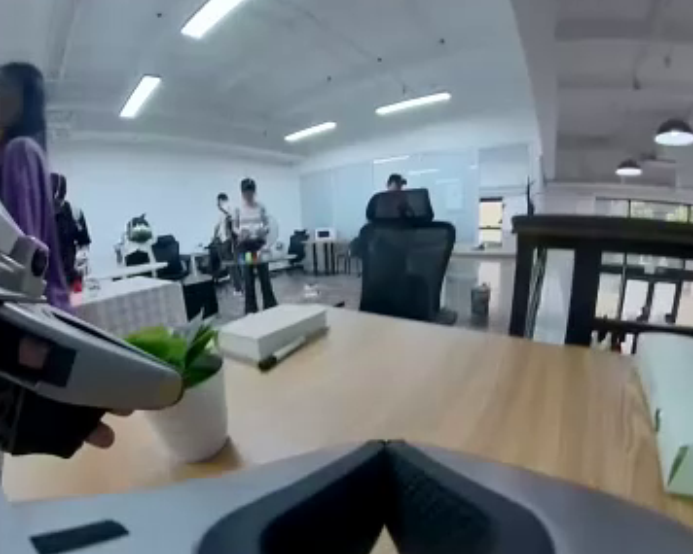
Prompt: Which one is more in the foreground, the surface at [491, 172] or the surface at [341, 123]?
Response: The surface at [491, 172].

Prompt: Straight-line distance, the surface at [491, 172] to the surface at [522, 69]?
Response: 177 cm.

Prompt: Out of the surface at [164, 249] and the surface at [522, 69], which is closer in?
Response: The surface at [522, 69].

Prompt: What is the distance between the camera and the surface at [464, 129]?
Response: 460 cm.

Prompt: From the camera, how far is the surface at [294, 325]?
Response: 62 cm.

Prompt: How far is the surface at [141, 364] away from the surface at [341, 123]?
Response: 650 cm.

